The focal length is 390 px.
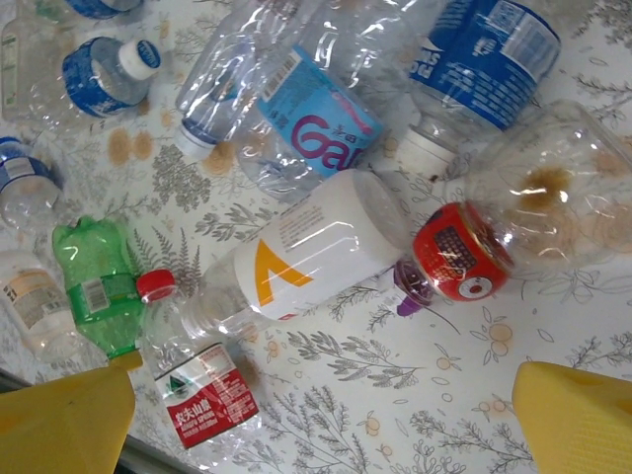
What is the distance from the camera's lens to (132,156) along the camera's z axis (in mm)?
406

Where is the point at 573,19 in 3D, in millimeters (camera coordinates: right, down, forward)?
(141, -121, 212)

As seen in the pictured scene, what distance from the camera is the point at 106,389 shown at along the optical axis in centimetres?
8.3

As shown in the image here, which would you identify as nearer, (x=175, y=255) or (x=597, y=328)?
(x=597, y=328)

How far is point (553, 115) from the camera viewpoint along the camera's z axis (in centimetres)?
19.3

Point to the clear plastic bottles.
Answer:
[316,247]

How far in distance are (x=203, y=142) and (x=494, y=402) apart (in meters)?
0.280

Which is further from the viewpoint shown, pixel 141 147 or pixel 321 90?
pixel 141 147

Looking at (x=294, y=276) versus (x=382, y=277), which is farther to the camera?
(x=382, y=277)

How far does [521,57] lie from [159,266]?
35.3 cm

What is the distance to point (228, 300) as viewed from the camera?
27.4cm

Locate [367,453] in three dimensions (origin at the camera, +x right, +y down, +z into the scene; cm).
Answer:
(3.7, 16.2, 28.5)

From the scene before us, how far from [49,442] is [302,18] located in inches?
10.49

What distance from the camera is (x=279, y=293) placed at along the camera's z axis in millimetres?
241

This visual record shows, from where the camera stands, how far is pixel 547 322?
22.4 cm

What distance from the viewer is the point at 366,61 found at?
25.8 centimetres

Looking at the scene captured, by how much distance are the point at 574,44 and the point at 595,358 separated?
17.6 centimetres

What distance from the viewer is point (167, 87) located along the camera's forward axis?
0.375 meters
